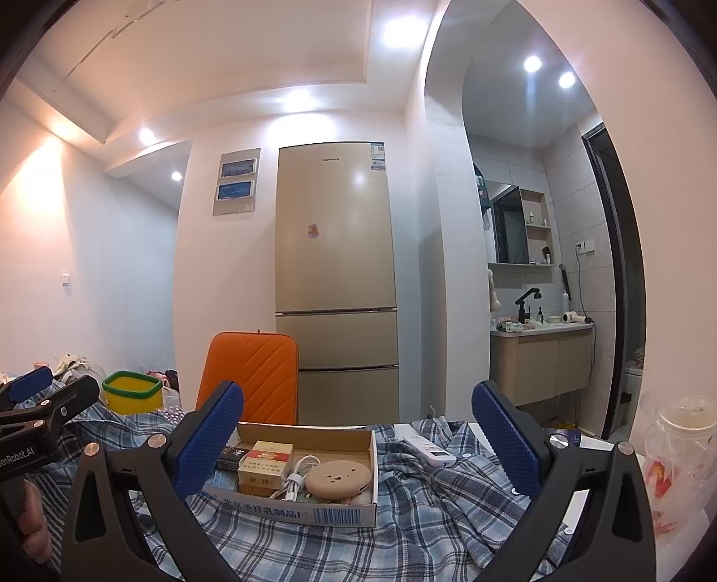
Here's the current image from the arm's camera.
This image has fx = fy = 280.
**For this image, determine the depth of the surface at (x=340, y=167). Answer in metres. Just the number.**
1.177

**Give me the range from the camera to the surface at (x=375, y=198). Answer in metres. Just the number.**
1.180

**Distance from the surface at (x=527, y=432) to the surface at (x=340, y=167) in metres? Just the number.**
1.302

**the surface at (x=378, y=378) vs the surface at (x=527, y=432), which is further away**
surface at (x=378, y=378)

**camera to the surface at (x=189, y=308) distance pls
Answer in metres. Just the number.**
1.631

**how much farther is the surface at (x=134, y=317) compared to the surface at (x=454, y=374)
Answer in metres. Just the number.**
1.145

**The surface at (x=189, y=308) and the surface at (x=454, y=374): distance in metres? Just the number.**
1.693

